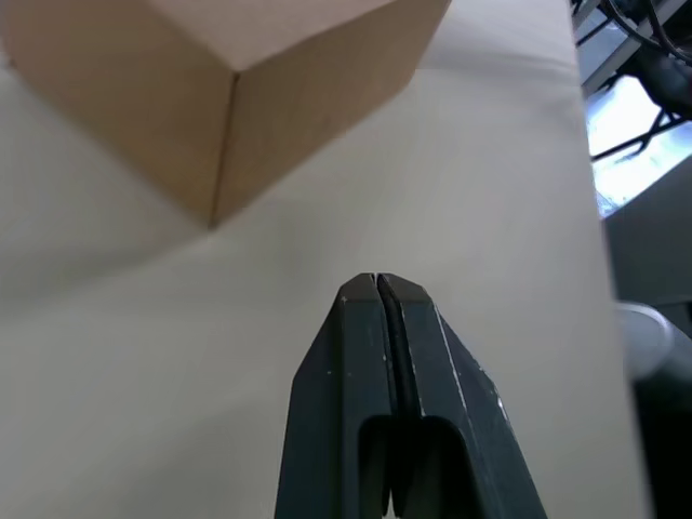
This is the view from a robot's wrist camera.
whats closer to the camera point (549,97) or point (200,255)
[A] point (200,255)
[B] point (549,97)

[A]

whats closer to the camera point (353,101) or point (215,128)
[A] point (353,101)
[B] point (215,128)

[B]

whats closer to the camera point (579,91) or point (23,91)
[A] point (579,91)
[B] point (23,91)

[B]

